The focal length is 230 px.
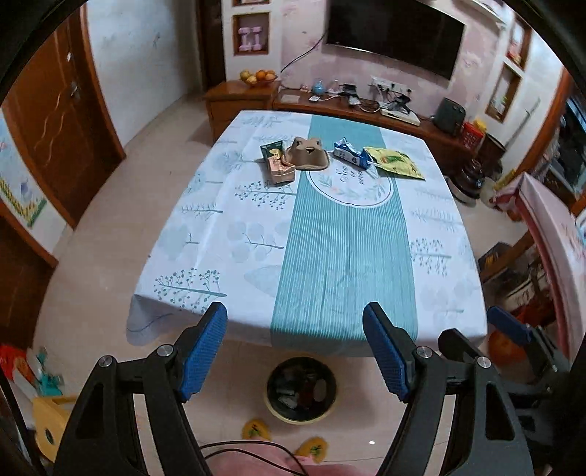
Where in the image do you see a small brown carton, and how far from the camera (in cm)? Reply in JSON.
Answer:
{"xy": [281, 170], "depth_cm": 42.6}

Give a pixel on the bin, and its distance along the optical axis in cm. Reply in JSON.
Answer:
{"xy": [301, 389], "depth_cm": 72.0}

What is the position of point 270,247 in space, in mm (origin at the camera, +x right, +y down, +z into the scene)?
(-37, -1, 371)

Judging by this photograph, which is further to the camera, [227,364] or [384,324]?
[227,364]

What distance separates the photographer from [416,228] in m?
0.412

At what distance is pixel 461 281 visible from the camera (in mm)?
350

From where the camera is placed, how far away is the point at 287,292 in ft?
1.083

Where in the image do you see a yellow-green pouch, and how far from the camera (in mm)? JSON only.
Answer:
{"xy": [395, 162], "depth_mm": 500}

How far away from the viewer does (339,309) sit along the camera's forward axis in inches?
12.54

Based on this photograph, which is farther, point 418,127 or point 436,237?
point 418,127

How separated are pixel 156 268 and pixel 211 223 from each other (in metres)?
0.130

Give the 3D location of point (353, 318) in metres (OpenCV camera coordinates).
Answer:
(0.090, 0.103, 0.313)

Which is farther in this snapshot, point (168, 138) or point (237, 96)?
point (168, 138)

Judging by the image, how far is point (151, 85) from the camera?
63.97 inches

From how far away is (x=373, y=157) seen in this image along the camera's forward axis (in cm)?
52.3

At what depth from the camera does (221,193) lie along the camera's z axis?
43.5 cm

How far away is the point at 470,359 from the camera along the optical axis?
0.280 feet

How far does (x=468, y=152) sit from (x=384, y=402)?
6.341 feet

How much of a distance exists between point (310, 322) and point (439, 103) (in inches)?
86.13

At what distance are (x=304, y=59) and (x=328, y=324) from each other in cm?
191.1

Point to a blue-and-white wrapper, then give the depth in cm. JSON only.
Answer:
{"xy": [350, 153], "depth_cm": 48.5}

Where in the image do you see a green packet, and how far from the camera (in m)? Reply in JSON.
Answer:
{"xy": [271, 147], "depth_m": 0.473}

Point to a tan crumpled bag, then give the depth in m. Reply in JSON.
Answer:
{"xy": [308, 156], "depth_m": 0.473}
